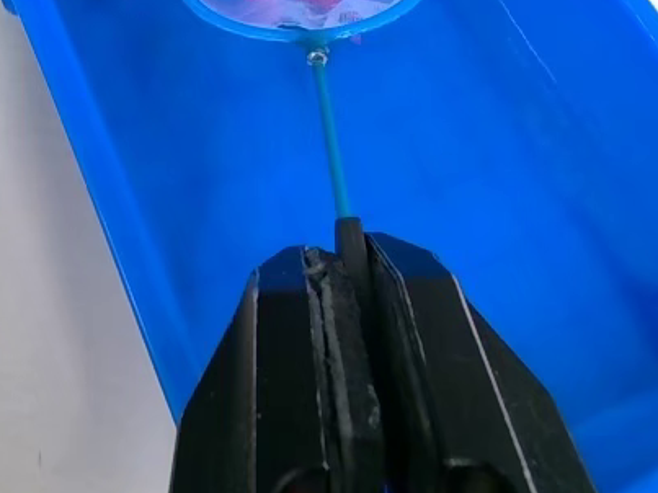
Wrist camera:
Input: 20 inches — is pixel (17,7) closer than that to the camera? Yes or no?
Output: yes
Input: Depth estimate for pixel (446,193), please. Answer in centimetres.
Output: 24.6 centimetres
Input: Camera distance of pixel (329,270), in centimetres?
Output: 8.4 centimetres
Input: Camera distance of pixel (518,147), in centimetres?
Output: 25.7 centimetres
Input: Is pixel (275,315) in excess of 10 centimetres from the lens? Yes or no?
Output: no
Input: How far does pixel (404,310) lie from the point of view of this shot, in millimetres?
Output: 71 millimetres
